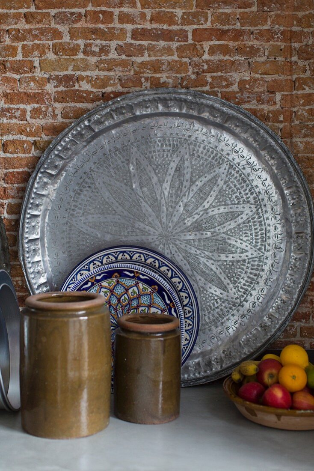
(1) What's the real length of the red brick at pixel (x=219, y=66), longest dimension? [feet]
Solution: 0.6
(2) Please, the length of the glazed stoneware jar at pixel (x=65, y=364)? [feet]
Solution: 1.2
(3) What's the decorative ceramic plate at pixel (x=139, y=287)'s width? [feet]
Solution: 1.2
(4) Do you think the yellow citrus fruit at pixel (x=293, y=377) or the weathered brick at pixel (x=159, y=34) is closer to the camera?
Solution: yellow citrus fruit
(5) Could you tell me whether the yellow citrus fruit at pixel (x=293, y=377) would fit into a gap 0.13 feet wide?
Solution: no
